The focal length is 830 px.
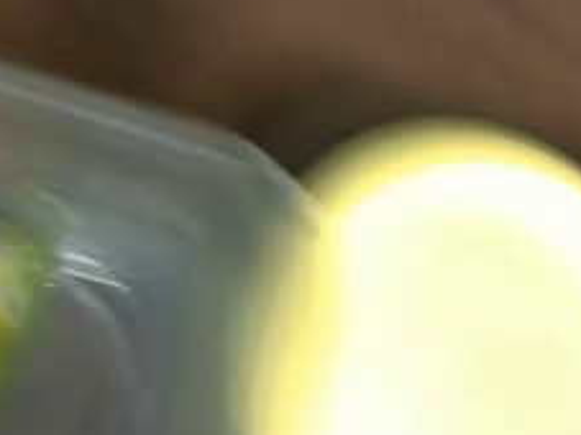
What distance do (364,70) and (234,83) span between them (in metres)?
0.053

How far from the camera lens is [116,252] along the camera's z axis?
0.253 metres

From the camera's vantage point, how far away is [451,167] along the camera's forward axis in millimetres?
296

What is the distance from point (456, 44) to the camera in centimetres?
33.3

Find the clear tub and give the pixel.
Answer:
(111, 241)

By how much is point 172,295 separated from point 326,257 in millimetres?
53

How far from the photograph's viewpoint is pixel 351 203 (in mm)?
278

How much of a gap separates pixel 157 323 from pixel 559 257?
154 mm

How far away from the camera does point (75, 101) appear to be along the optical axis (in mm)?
265

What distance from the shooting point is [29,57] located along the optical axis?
0.263m

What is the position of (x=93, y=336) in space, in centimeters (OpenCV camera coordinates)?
(-5.9, 3.6, 24.7)

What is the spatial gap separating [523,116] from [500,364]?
0.101m

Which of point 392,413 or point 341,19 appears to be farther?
point 341,19

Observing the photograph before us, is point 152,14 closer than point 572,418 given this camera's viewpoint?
Yes

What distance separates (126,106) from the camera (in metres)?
0.271

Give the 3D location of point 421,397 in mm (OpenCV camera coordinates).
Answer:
(44, 61, 284)

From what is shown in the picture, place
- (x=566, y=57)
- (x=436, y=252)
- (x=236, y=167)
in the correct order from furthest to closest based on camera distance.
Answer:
(x=566, y=57), (x=436, y=252), (x=236, y=167)

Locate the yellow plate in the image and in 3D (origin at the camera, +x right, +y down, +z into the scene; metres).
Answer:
[495, 395], at (0.071, 0.062, 0.296)

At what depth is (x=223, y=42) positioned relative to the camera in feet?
0.955
